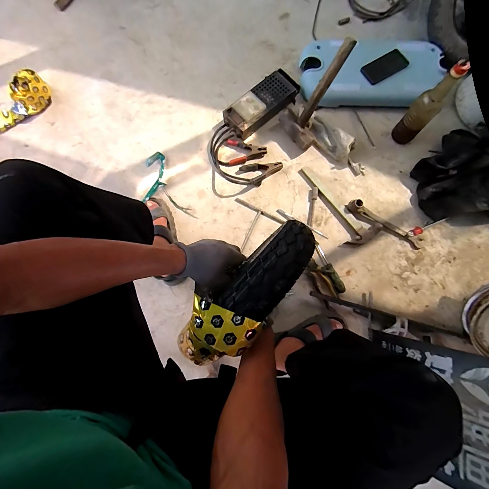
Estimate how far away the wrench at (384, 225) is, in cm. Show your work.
Edge pixels: (349, 201), (418, 249)
Actual size across the view ≈ 27.3 cm
Apparent size = √((418 - 349)² + (249 - 201)²) = 84 px
Focal length ≈ 250 px
Distance from the camera = focal length · actual size / apparent size = 250 · 27.3 / 84 = 81.2 cm
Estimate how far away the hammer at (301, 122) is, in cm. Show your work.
Edge pixels: (347, 37), (300, 149)
Actual size across the view ≈ 37.6 cm
Apparent size = √((347 - 300)² + (149 - 37)²) = 121 px
Distance from the camera = focal length · actual size / apparent size = 250 · 37.6 / 121 = 77.7 cm
